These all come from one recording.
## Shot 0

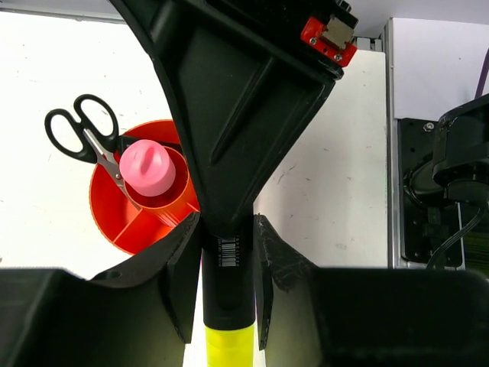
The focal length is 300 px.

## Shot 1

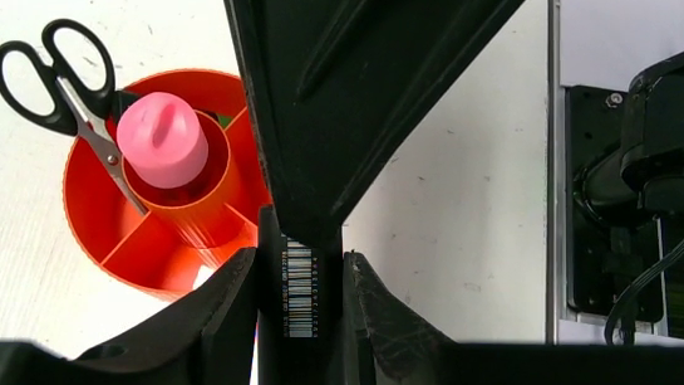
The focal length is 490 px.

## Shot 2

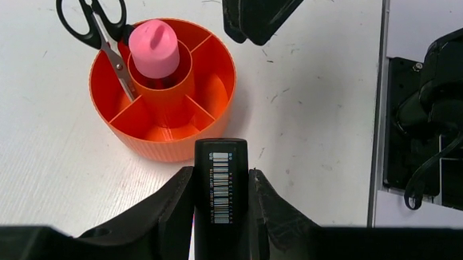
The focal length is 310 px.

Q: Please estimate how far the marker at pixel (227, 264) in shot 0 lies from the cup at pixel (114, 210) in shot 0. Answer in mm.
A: About 234 millimeters
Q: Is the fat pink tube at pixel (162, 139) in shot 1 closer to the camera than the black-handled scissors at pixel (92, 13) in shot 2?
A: Yes
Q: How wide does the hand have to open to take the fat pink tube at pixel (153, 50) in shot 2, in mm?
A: About 41 millimeters
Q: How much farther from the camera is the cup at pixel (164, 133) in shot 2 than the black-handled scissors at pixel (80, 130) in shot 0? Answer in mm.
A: 89 millimeters
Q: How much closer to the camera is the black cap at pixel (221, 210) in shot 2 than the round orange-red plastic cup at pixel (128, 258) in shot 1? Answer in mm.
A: 160 millimeters
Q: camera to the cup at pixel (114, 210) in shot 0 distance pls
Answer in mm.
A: About 334 millimeters
